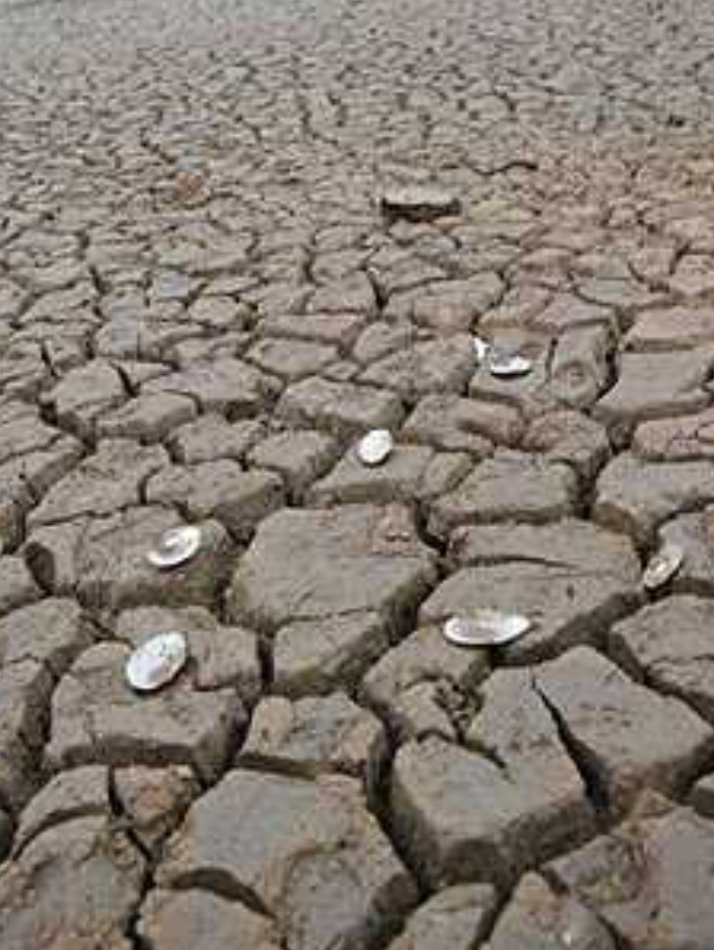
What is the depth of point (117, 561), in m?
1.760
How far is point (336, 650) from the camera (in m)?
1.524
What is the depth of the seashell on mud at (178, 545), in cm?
177.1
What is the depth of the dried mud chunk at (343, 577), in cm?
170.1
